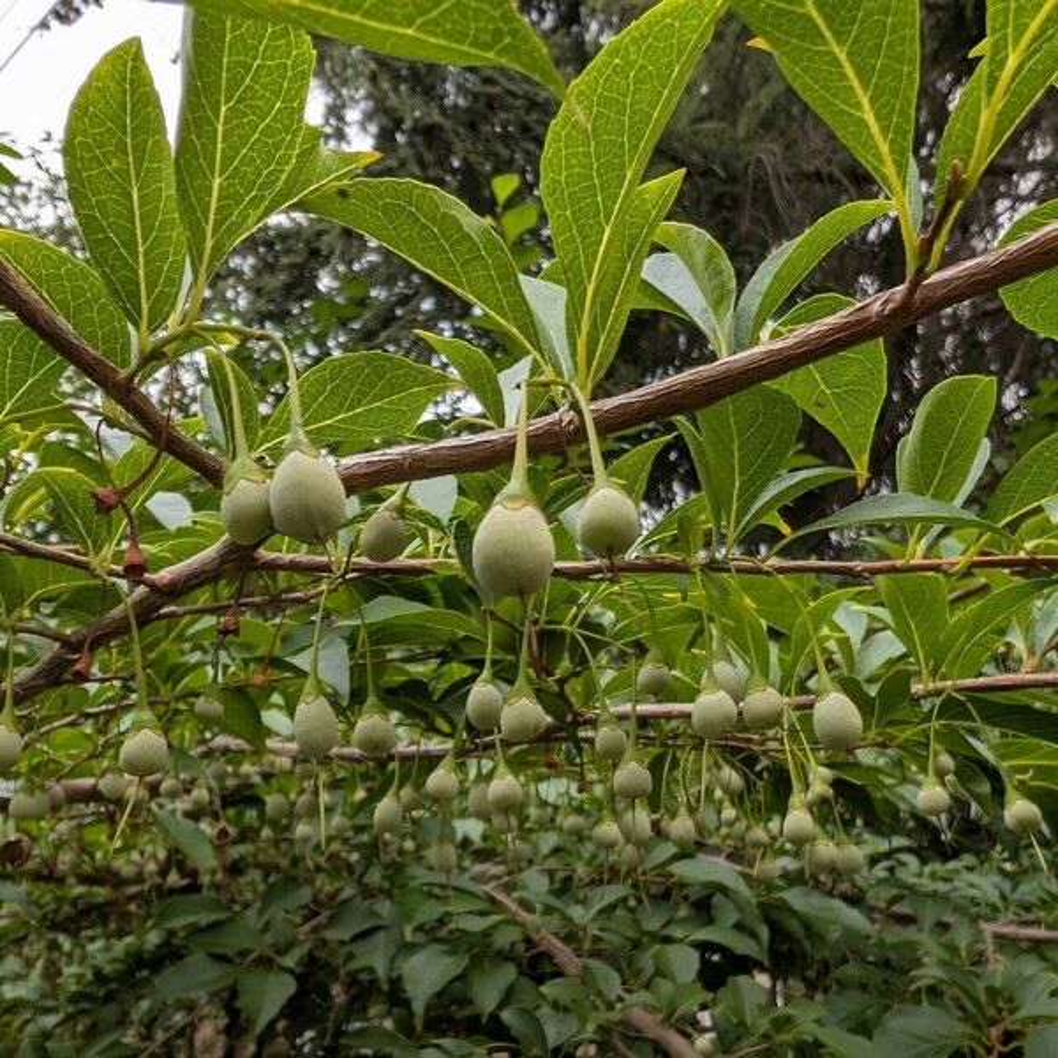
What does the green unripe fruit at pixel 512,549 measure across? Answer: Close to 11mm.
How long would a straight line from the green unripe fruit at pixel 512,549 to the stem at pixel 591,438 be? Answer: Somewhere around 24mm.
